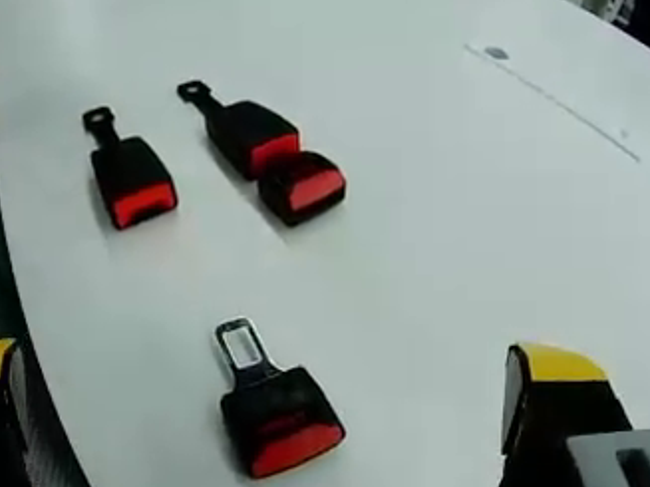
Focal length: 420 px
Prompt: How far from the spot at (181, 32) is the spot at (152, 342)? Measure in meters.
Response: 0.428

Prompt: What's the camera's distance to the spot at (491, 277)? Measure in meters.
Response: 0.299

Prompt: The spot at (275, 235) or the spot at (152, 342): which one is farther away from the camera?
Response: spot at (275, 235)

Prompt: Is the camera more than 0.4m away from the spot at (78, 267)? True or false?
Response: False

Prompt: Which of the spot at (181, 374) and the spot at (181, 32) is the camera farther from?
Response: spot at (181, 32)

